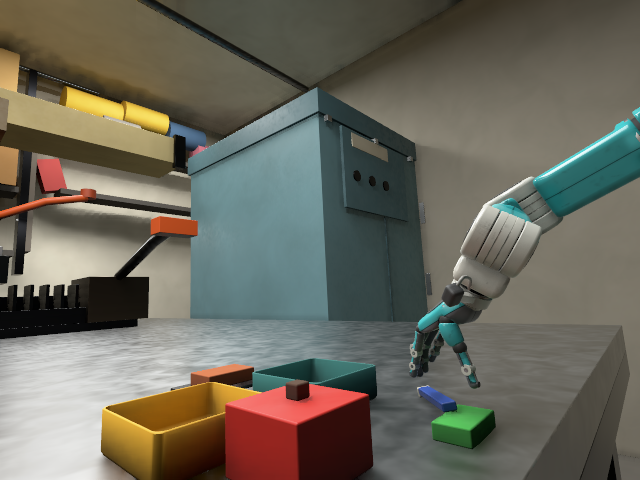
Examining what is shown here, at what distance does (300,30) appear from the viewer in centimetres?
326.7

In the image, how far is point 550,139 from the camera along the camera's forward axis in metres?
2.505

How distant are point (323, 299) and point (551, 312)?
155.1cm

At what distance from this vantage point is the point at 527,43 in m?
2.650

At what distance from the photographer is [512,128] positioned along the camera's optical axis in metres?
2.674

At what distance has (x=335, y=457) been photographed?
0.921 ft

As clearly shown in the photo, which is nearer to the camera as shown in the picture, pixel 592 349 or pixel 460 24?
pixel 592 349

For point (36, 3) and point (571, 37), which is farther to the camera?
point (36, 3)

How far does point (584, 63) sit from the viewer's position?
7.898 ft

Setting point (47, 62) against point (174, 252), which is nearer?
point (47, 62)

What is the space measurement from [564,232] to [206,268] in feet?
8.599

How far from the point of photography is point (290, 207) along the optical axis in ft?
7.767

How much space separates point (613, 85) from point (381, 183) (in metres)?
1.548

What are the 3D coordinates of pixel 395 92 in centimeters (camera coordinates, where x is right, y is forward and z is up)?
(69.8, 337.6, 136.3)

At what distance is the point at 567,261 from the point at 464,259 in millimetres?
2486

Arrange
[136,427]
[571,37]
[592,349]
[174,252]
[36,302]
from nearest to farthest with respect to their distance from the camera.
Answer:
[136,427]
[592,349]
[36,302]
[571,37]
[174,252]

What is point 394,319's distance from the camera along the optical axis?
260.1 centimetres

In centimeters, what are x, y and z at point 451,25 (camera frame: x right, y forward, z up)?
(110.0, 305.7, 179.5)

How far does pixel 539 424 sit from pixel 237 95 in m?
4.470

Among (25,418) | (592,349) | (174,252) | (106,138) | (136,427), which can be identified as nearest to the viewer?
(136,427)

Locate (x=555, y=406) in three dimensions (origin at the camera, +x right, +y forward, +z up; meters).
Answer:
(0.288, 0.447, -0.204)

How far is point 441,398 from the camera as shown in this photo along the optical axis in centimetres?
41.4

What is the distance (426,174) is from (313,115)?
126.7 cm
